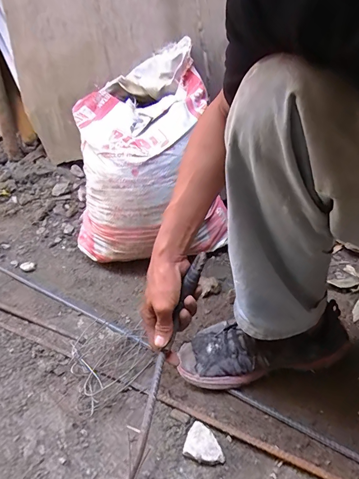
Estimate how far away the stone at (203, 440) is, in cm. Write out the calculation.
Endpoints: (199, 421), (199, 463)
Physical size: about 6.0 cm
Size in the image = 463 - 421 = 42 px
Focal length: about 330 px
Depth = focal length * physical size / size in the image = 330 * 6.0 / 42 = 47.1 cm
